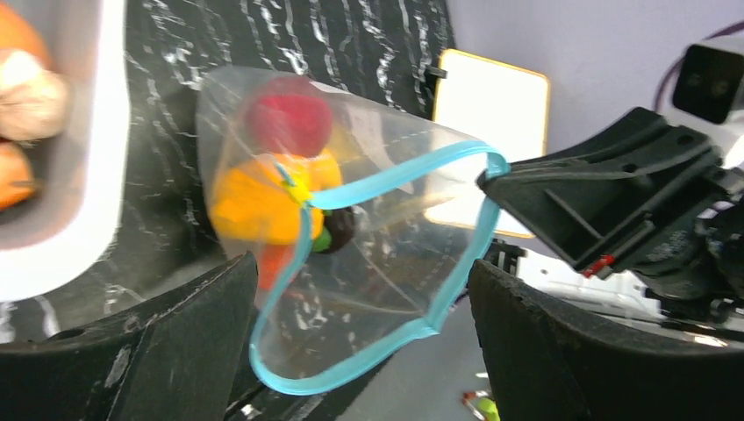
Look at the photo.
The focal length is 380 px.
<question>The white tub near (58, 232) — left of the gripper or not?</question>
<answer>yes</answer>
